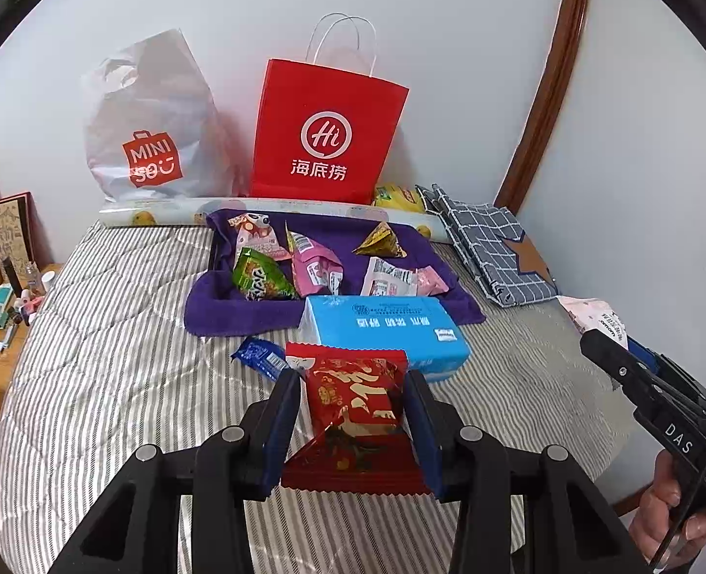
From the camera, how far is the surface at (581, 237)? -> Roughly 56.4cm
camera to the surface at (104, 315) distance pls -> Roughly 25.1cm
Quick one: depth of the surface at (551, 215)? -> Roughly 65.2cm
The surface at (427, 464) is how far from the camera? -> Roughly 7.4cm
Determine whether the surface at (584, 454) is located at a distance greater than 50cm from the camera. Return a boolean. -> False
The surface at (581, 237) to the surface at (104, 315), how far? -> Roughly 90.2cm
